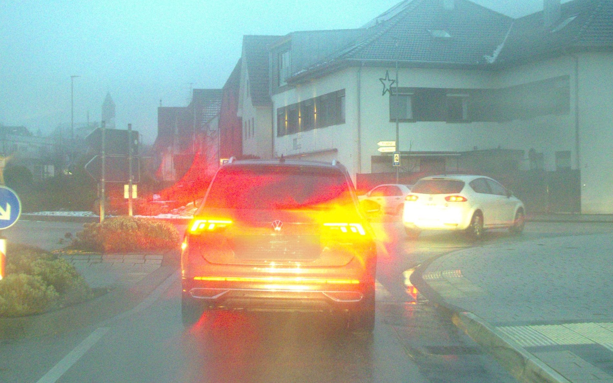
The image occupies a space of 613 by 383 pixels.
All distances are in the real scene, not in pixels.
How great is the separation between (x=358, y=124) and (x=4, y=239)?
4469cm

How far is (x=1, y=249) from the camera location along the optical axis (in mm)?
12661

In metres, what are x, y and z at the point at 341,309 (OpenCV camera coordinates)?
(0.30, 1.00, 9.48)

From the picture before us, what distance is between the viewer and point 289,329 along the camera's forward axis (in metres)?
9.43

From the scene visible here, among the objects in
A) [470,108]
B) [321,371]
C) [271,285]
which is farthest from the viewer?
[470,108]

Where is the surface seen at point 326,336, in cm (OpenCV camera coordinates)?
(17, 125, 956)

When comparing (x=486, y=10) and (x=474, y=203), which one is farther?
(x=486, y=10)

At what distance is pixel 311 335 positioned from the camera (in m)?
9.63

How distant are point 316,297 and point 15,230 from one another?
10.6 feet

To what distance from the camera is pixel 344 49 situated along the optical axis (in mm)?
64611

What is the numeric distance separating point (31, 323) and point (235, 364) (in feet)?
7.31

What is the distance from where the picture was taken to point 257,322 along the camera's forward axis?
949 cm

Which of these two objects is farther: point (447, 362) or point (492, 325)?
point (492, 325)

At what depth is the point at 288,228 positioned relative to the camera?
377 inches

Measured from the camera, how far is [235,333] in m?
9.51

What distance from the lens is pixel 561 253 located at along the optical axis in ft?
62.0

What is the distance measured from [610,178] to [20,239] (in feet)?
136

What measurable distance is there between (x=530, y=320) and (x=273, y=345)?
2647 millimetres

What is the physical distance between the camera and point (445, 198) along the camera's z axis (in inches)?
963

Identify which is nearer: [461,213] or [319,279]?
[319,279]

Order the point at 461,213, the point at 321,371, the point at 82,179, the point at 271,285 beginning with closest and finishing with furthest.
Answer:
the point at 321,371 < the point at 271,285 < the point at 461,213 < the point at 82,179

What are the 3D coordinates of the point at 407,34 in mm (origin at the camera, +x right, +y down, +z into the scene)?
(5284, -8126, 57824)

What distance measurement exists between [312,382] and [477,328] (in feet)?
7.37
